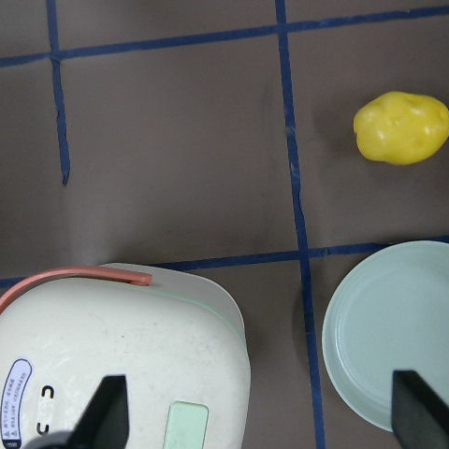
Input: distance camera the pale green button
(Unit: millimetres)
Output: 285 millimeters.
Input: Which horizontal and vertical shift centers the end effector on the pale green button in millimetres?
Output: 36 millimeters to the left, 81 millimeters down.
